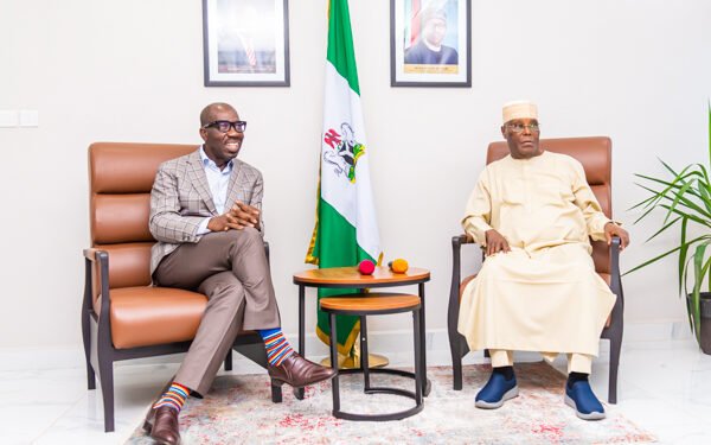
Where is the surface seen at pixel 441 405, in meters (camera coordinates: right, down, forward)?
(0.35, 0.73, 2.62)

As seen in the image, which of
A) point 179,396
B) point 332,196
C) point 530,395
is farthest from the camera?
point 332,196

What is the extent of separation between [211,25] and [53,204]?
4.05 feet

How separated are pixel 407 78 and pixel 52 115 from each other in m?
1.86

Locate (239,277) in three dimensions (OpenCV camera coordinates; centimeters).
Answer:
(-46, 22, 257)

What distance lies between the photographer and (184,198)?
9.32 ft

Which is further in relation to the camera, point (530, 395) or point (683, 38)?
point (683, 38)

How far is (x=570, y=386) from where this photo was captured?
8.42 feet

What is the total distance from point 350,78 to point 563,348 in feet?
5.48

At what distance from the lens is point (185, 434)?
2.34 metres

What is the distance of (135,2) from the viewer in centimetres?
338

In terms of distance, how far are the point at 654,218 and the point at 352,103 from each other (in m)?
1.90

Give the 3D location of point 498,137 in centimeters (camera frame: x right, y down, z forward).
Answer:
(80, -48, 364)

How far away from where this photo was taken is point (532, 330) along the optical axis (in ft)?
8.50

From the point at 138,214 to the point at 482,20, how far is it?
6.94 feet

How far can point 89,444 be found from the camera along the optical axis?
2.28 meters

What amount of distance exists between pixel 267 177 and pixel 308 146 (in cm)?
28

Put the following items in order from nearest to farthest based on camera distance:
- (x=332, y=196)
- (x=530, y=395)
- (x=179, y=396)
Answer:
1. (x=179, y=396)
2. (x=530, y=395)
3. (x=332, y=196)

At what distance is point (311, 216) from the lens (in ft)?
11.6

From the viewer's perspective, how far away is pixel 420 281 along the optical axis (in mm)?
2617

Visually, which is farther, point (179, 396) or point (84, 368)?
point (84, 368)

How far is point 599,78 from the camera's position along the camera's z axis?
12.1ft

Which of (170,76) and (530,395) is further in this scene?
(170,76)
